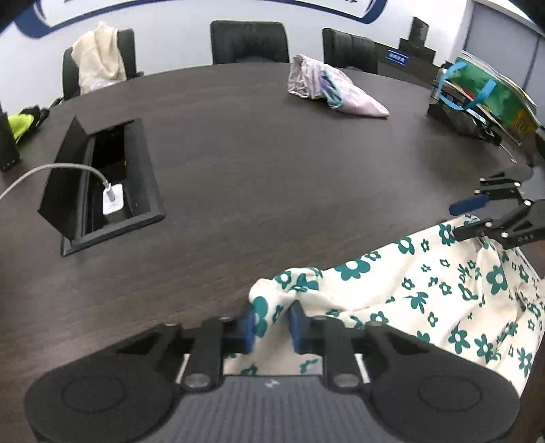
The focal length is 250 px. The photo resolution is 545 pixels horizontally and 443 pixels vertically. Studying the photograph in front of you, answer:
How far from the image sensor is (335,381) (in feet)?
0.200

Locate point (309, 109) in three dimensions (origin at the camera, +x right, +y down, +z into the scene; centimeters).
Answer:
(7.5, -27.9, 46.1)

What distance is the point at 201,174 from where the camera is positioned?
0.924 feet

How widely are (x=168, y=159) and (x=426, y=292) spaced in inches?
13.05

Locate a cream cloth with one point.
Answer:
(99, 58)

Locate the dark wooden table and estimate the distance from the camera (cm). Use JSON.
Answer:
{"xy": [273, 170], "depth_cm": 29.8}

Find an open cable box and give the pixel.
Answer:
(102, 184)

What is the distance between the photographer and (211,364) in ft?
0.227

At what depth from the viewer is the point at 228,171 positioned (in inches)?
11.41

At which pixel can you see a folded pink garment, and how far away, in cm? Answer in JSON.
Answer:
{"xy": [327, 89], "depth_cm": 46.3}

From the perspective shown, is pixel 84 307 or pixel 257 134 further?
pixel 257 134

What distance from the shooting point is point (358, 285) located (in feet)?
0.620

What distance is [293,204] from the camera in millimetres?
263

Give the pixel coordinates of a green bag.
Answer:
[487, 99]

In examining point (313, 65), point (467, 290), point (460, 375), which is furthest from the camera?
point (313, 65)

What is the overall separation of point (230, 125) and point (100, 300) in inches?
12.73

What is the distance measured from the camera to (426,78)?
1.787 m

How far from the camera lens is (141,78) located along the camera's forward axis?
23.36 inches

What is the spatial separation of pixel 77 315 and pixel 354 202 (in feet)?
0.990

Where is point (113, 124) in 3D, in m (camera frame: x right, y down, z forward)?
(-0.299, -0.227, 0.365)

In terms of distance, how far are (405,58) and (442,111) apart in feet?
7.475
